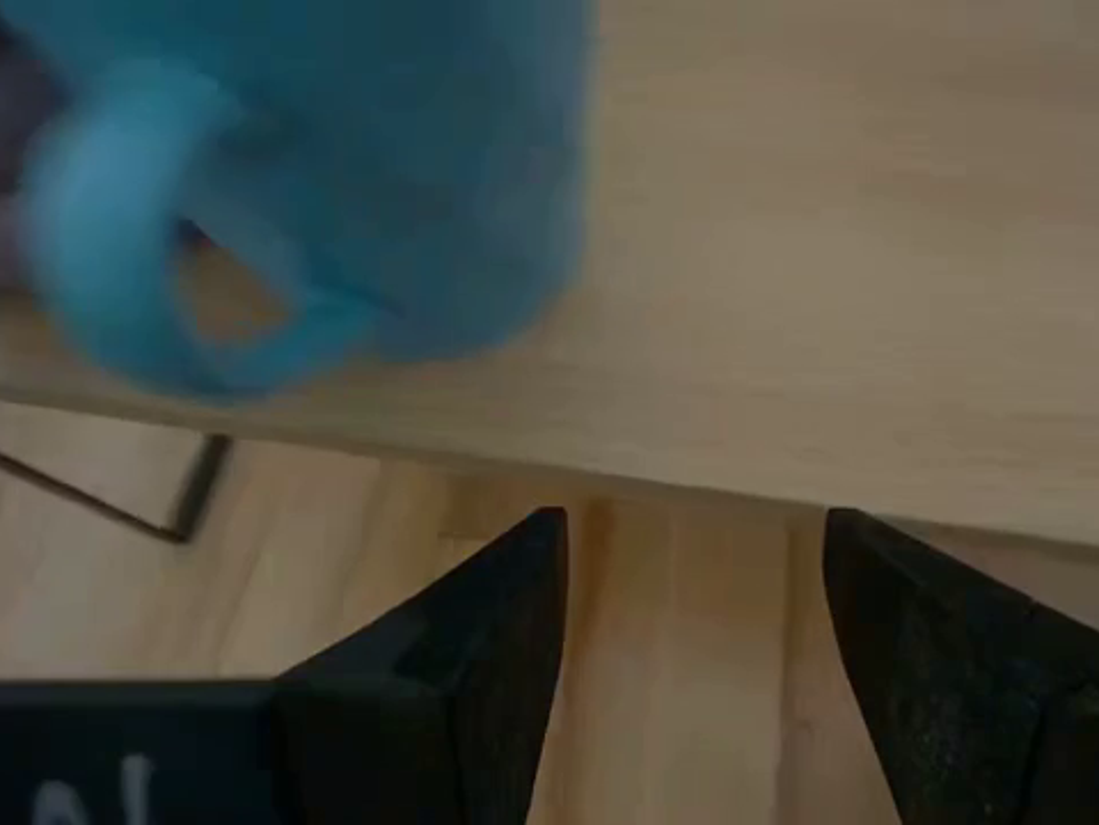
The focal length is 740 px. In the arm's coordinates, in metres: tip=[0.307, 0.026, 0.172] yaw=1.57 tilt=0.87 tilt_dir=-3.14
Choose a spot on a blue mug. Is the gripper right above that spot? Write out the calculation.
Blue mug: pixel (317, 186)
Going straight down, the gripper lands at: (674, 722)
Offset right in the picture ≈ -0.055 m
Offset up in the picture ≈ 0.043 m
Picture right, in the arm's axes = (cos(yaw), sin(yaw)) = (cos(1.57), sin(1.57)) = (0.001, 1.000)
Picture up, in the arm's axes = (-sin(yaw), cos(yaw)) = (-1.000, 0.001)
Move = offset right * picture right + offset up * picture up = -0.055 * (0.001, 1.000) + 0.043 * (-1.000, 0.001) = (-0.043, -0.055) m
New position = tip + move = (0.307, 0.026) + (-0.043, -0.055) = (0.264, -0.029) m
Distance to move = sqrt((-0.043)^2 + (-0.055)^2) = 0.070 m
Lined up (within 0.02 m)? 0.070 >= 0.02, so no
